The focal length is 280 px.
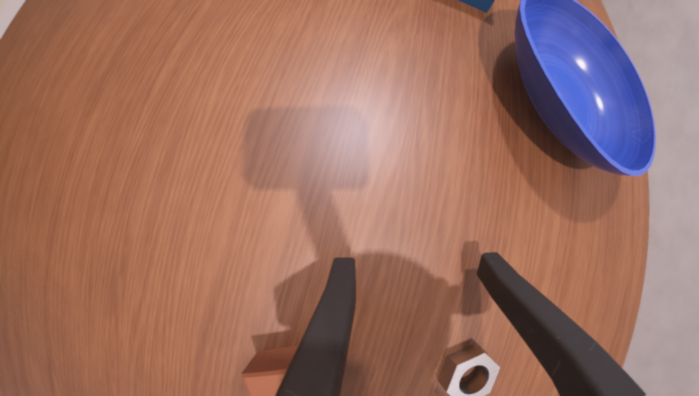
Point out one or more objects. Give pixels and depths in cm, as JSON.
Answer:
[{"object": "nut", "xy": [460, 365], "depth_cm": 10.2}, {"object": "bowl", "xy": [584, 86], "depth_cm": 14.4}, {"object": "cube", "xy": [267, 370], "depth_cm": 8.7}]

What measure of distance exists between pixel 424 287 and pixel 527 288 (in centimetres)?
5.0

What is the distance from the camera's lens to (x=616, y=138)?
125 mm

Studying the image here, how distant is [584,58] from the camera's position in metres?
0.136

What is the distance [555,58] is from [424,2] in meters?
0.106

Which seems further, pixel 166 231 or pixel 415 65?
pixel 415 65

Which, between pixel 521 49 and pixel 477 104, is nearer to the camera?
pixel 521 49

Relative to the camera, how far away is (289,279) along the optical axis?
0.389 ft

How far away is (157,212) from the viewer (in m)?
0.120

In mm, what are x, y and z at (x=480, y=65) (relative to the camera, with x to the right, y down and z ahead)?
(81, -82, 143)

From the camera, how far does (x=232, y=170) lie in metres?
0.125

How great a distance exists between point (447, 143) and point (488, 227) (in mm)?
48

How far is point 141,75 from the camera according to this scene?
0.432 ft

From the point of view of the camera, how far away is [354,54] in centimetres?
13.9

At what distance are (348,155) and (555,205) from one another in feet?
0.410

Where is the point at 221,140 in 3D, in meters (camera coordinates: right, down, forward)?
(-0.065, -0.029, 0.127)

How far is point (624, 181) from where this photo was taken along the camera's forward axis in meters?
0.139
